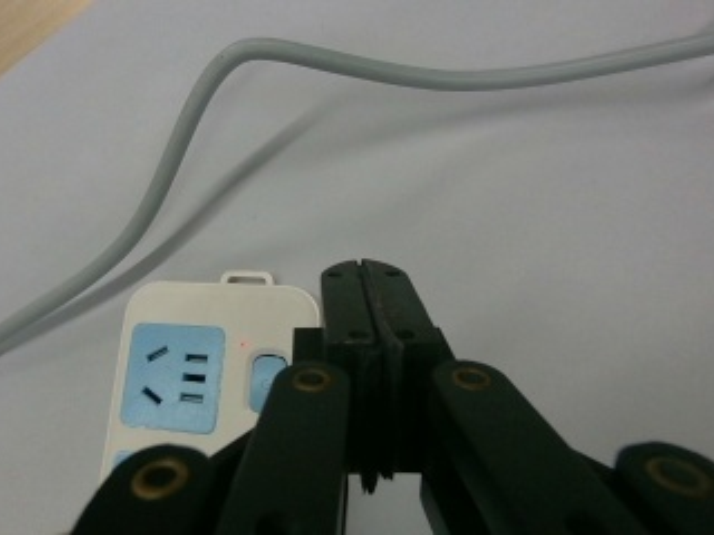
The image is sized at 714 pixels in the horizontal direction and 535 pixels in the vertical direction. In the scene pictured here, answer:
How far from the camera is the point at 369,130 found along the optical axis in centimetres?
19.9

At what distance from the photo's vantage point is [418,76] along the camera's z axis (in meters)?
0.18

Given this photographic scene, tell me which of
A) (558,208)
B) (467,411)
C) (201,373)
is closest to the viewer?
(467,411)

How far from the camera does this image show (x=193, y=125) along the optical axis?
0.17m

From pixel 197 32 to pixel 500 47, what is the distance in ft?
0.45

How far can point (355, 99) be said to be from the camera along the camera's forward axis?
0.668ft

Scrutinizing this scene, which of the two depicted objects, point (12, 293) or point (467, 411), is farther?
point (12, 293)

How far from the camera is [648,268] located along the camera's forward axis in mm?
173

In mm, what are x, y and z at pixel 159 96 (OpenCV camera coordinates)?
(-92, -80, 219)

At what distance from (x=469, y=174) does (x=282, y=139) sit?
0.08 meters

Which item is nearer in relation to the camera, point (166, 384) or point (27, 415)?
point (166, 384)

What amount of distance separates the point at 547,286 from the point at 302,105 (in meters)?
0.12

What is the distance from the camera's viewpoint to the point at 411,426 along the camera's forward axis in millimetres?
80

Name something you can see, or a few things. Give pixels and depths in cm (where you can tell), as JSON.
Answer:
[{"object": "white power strip", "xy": [184, 377], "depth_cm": 15.5}, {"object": "small button", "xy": [266, 375]}]

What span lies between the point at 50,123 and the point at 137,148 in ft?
0.17

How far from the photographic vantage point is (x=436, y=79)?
7.13 inches

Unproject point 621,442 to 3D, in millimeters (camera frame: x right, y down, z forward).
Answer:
(85, 56, 161)

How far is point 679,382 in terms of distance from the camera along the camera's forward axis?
16.3 centimetres
